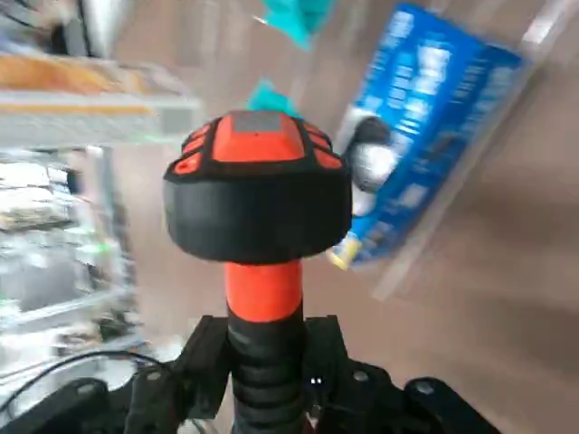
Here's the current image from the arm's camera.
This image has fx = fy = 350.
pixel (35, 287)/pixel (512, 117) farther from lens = Pixel (35, 287).
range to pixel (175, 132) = 280 mm.
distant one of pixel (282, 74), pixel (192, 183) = Pixel (282, 74).
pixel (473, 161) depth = 261 mm.
